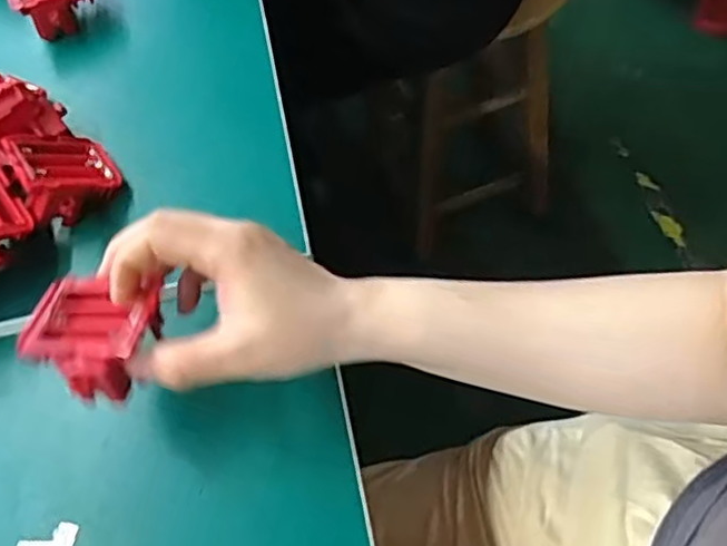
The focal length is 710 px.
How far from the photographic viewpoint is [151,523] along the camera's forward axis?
387mm

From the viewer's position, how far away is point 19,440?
0.410 meters

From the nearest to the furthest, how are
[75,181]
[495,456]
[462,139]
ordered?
[75,181]
[495,456]
[462,139]

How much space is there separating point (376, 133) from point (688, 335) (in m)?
0.906

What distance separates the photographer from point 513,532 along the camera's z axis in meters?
0.480

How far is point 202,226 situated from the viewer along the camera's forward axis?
1.170ft

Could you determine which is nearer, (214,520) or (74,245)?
(214,520)

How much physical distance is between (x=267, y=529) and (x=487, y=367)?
141 millimetres

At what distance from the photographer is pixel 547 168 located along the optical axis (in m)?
1.223

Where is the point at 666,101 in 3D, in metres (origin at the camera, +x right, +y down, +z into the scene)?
(0.596, -0.338, 1.402)

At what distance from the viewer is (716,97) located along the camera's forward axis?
139.1 cm

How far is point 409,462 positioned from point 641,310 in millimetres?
237

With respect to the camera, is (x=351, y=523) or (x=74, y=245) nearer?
(x=351, y=523)

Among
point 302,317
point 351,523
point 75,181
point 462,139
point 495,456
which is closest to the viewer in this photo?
point 302,317

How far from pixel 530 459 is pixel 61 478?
303 millimetres

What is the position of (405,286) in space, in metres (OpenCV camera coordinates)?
(0.022, 0.007, 0.374)

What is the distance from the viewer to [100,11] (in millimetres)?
569

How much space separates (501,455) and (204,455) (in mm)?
224

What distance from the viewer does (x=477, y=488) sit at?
498 mm

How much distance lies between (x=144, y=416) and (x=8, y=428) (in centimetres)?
8.0

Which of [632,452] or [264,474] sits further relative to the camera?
[632,452]

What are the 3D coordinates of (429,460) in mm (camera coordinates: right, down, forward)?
(48, 137, 544)

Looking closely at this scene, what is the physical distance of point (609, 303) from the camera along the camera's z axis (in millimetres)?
376
